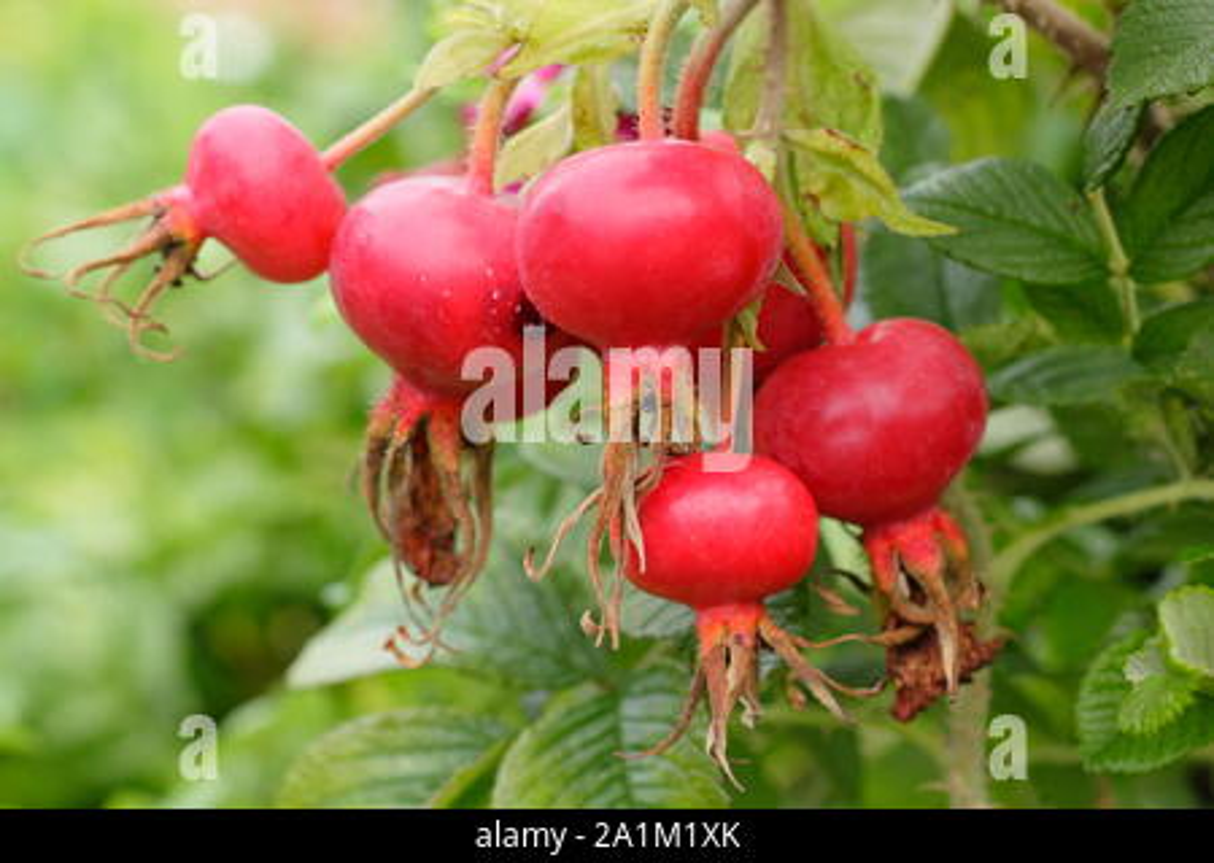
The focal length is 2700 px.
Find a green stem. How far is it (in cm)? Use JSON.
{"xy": [980, 686], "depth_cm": 39.0}
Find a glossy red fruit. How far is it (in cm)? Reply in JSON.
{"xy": [729, 578], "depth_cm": 32.5}
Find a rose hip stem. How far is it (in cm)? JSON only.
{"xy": [816, 281], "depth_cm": 34.5}
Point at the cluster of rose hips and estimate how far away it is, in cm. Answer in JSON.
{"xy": [611, 292], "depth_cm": 31.2}
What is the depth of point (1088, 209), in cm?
38.5
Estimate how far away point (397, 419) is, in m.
0.350
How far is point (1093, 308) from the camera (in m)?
0.396
